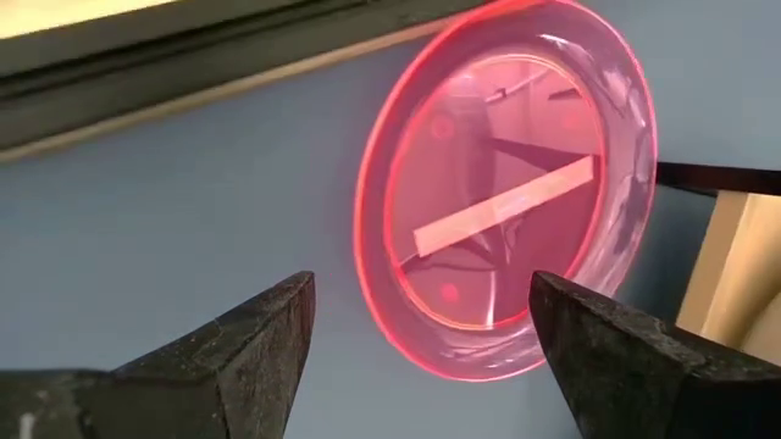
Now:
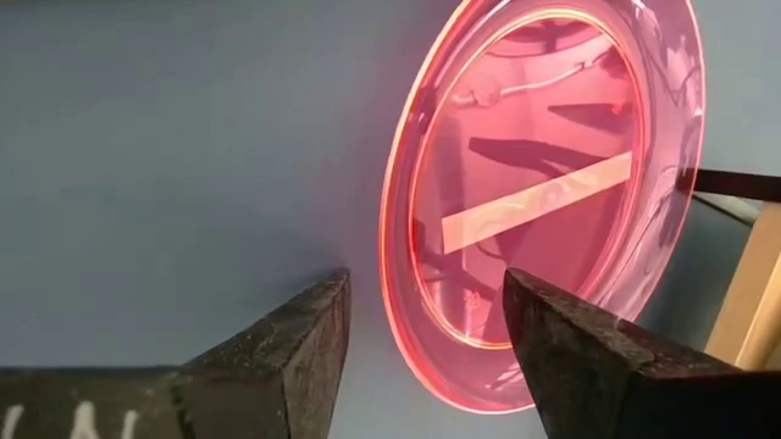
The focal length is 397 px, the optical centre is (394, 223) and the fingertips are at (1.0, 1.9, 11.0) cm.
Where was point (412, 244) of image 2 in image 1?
[389, 249]
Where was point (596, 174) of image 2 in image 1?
[561, 177]
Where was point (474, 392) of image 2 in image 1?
[457, 365]
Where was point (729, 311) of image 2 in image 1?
[697, 280]
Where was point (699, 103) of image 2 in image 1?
[646, 114]
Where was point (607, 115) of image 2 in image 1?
[564, 129]
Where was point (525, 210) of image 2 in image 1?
[497, 213]
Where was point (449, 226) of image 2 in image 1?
[421, 234]
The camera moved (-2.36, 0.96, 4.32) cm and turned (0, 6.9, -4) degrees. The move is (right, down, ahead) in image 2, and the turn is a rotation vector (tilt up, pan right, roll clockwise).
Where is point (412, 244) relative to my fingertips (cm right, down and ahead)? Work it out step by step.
In image 1: (389, 249)
Lens distortion: small
Corrected for the turn = (389, 249) rotated by (0, -6.9, 4) degrees = (339, 247)
Disparity in x = 339 − 412 = -73 px
Pixels from centre = 339 − 394 = -55 px
Depth = (focal length × move right − pixels from centre × move ahead) ÷ disparity = (397 × (-2.36) − (-55) × 4.32) ÷ (-73) = (-936.92 − (-237.6)) ÷ (-73) = -699.32 ÷ (-73) = 9.6 cm
Right of the camera = (x − centre x) × depth ÷ focal length = (412 − 394) × 9.6 ÷ 397 = 0.4 cm
Down from the camera = (y − centre y) × depth ÷ focal length = (244 − 223) × 9.6 ÷ 397 = 0.5 cm
Offset = (right, down, depth) − fingertips = (0.4, 0.5, 9.6) − (1.0, 1.9, 11.0) = (-0.6, -1.4, -1.4) cm
Between the fingers? maybe
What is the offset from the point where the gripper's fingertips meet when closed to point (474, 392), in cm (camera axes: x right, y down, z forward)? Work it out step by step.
In image 1: (457, 365)
Lens distortion: small
Corrected for the turn = (457, 365) rotated by (0, -6.9, 4) degrees = (399, 366)
Disparity in x = 399 − 474 = -75 px
Pixels from centre = 399 − 394 = 5 px
Depth = (focal length × move right − pixels from centre × move ahead) ÷ disparity = (397 × (-2.36) − 5 × 4.32) ÷ (-75) = (-936.92 − 21.6) ÷ (-75) = -958.52 ÷ (-75) = 12.8 cm
Right of the camera = (x − centre x) × depth ÷ focal length = (474 − 394) × 12.8 ÷ 397 = 2.6 cm
Down from the camera = (y − centre y) × depth ÷ focal length = (392 − 223) × 12.8 ÷ 397 = 5.4 cm
Offset = (right, down, depth) − fingertips = (2.6, 5.4, 12.8) − (1.0, 1.9, 11.0) = (1.6, 3.5, 1.8) cm
Between the fingers? no
